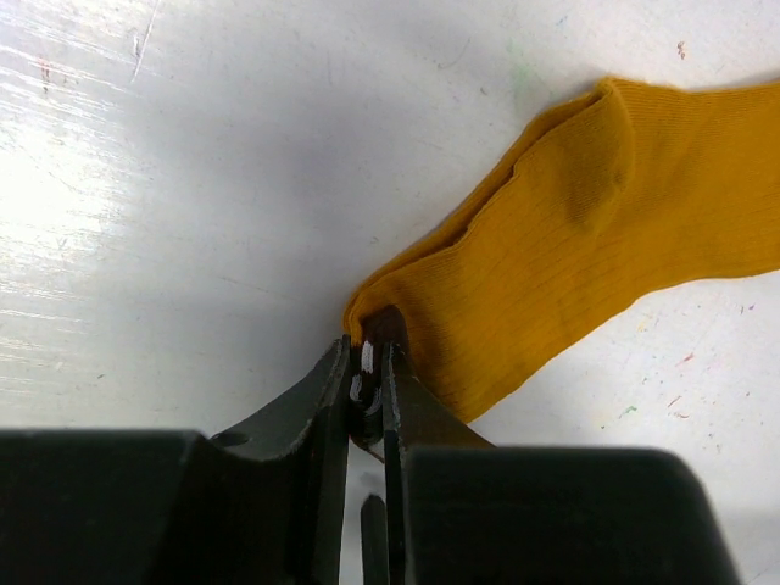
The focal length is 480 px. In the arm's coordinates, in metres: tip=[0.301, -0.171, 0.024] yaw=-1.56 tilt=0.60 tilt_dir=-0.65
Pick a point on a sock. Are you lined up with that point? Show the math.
Sock: pixel (638, 189)
Spot straight below the gripper: (359, 338)
Offset right in the picture ≈ 0.106 m
Offset up in the picture ≈ 0.042 m
Picture right, in the arm's axes = (cos(yaw), sin(yaw)) = (cos(-1.56), sin(-1.56)) = (0.011, -1.000)
Picture up, in the arm's axes = (-sin(yaw), cos(yaw)) = (1.000, 0.011)
Move = offset right × picture right + offset up × picture up = 0.106 × (0.011, -1.000) + 0.042 × (1.000, 0.011) = (0.043, -0.106) m
New position = tip + move = (0.301, -0.171) + (0.043, -0.106) = (0.344, -0.277) m
Length of the move = √(0.043² + (-0.106)²) = 0.114 m
Lined up (within 0.02 m)? 0.114 ≥ 0.02, so no
